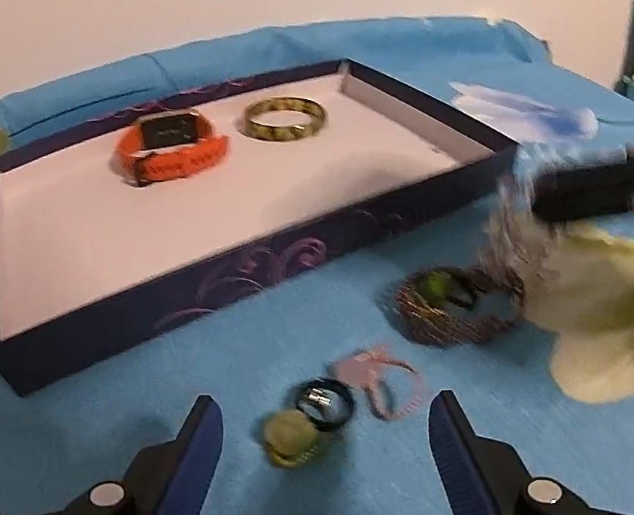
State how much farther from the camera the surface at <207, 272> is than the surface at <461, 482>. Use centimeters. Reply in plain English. Roughly 9 centimeters.
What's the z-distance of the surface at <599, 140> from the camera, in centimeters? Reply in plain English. The surface at <599, 140> sits about 35 centimeters away.
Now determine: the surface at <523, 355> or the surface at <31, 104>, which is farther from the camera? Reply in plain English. The surface at <31, 104> is the farther one.
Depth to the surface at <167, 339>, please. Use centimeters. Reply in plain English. Depth: 18 centimeters.
